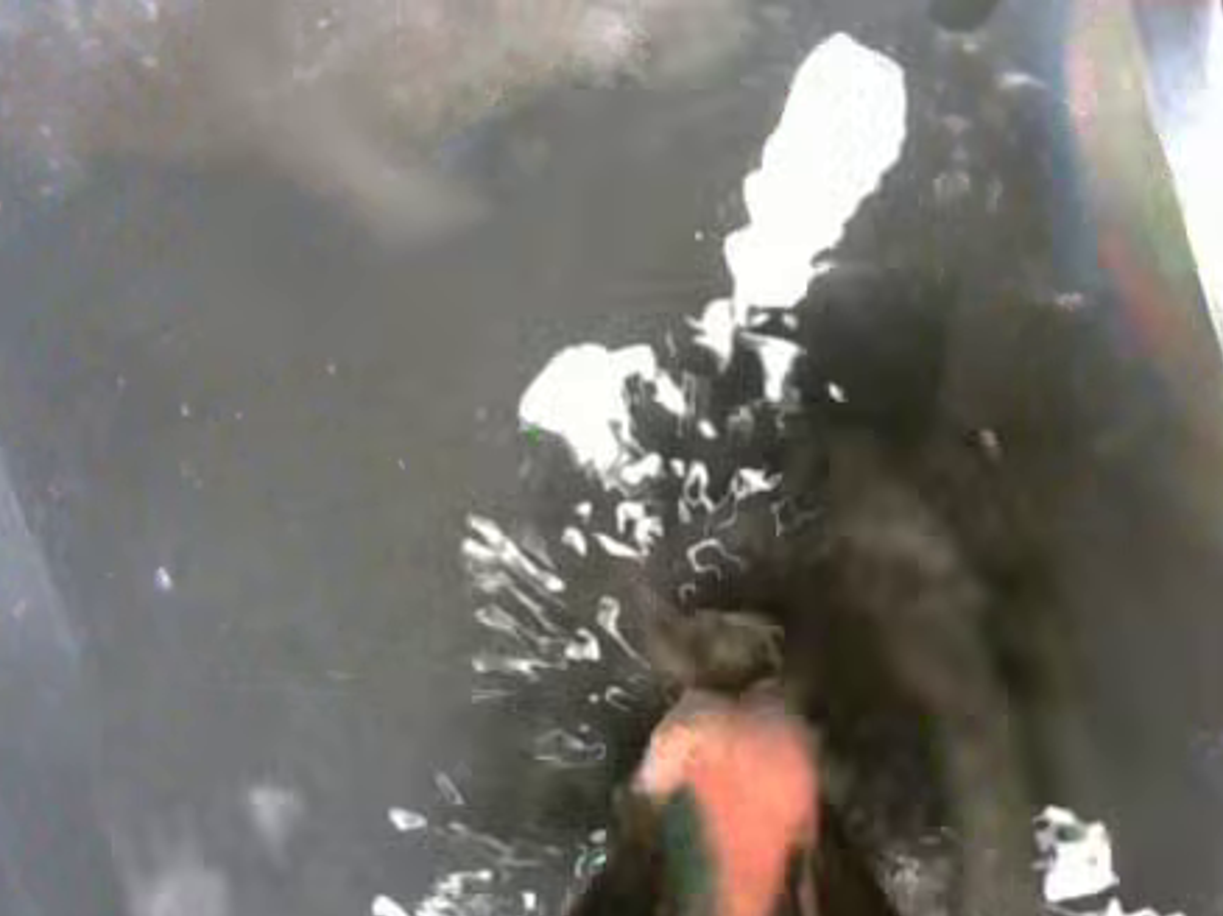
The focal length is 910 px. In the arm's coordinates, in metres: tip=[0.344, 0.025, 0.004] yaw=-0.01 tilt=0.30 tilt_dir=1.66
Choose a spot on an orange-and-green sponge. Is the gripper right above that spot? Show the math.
Orange-and-green sponge: at (738, 797)
Spot straight below the gripper: (732, 793)
Gap right in the picture ≈ 0.001 m
Gap up in the picture ≈ 0.008 m
Picture right, in the arm's axes = (cos(yaw), sin(yaw)) = (cos(-0.01), sin(-0.01)) = (1.000, -0.010)
Picture up, in the arm's axes = (-sin(yaw), cos(yaw)) = (0.010, 1.000)
Move = gap right · picture right + gap up · picture up = 0.001 · (1.000, -0.010) + 0.008 · (0.010, 1.000) = (0.001, 0.008) m
Target = tip + move = (0.344, 0.025) + (0.001, 0.008) = (0.345, 0.033) m
Distance to move = √(0.001² + 0.008²) = 0.008 m
Lined up (within 0.02 m)? 0.008 < 0.02, so yes
